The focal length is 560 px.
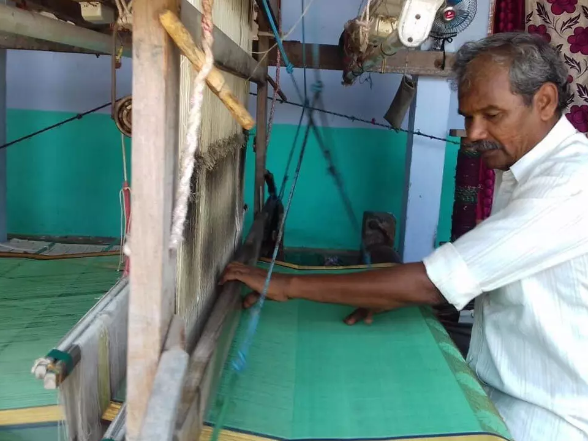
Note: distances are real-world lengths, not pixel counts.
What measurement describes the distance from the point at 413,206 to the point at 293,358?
66.2 inches

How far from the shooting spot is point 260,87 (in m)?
2.24

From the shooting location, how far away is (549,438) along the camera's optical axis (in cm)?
126

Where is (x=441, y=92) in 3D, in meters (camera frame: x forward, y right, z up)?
(2.77, 0.72, 0.63)

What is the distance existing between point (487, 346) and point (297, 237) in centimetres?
274

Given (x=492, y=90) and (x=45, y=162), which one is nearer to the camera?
(x=492, y=90)

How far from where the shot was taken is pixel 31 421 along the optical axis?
4.26 ft

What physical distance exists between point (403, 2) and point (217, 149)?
58cm

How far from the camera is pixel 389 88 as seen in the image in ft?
13.0

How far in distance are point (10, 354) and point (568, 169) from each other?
1548 millimetres

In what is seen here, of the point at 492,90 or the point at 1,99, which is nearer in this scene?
the point at 492,90

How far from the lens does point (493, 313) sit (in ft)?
4.66

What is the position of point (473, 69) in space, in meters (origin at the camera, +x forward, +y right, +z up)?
(1.34, 0.42, 0.35)

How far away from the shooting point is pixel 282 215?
8.84 feet

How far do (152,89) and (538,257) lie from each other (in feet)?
2.91

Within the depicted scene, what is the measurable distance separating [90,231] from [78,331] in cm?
318

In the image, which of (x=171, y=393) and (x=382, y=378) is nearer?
(x=171, y=393)

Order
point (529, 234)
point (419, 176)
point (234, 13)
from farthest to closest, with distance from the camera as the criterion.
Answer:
1. point (419, 176)
2. point (234, 13)
3. point (529, 234)

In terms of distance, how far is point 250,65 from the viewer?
1760 millimetres

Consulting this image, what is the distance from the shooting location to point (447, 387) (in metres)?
1.27

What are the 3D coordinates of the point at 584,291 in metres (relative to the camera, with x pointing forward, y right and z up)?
(1.23, 0.62, -0.15)

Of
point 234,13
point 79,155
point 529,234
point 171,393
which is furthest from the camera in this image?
point 79,155

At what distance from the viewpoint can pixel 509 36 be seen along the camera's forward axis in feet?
4.38
